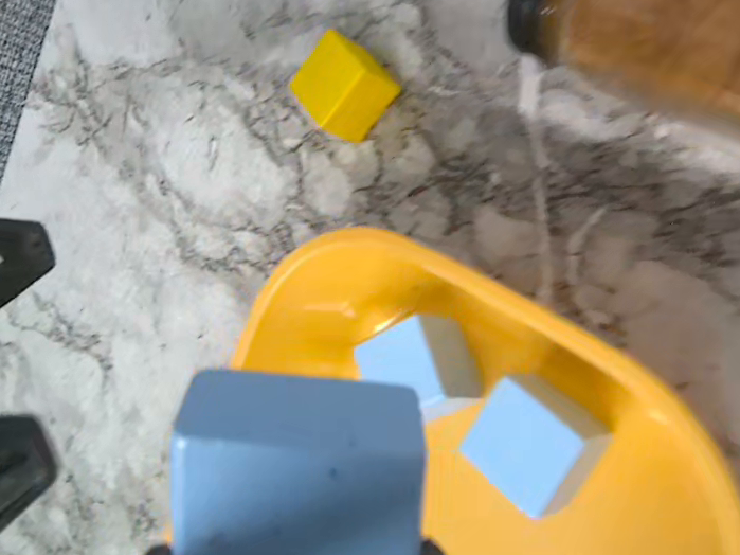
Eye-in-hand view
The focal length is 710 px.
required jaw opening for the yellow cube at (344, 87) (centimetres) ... 3.9
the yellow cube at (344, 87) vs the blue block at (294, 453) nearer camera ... blue block
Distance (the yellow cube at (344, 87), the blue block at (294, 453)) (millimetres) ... 228
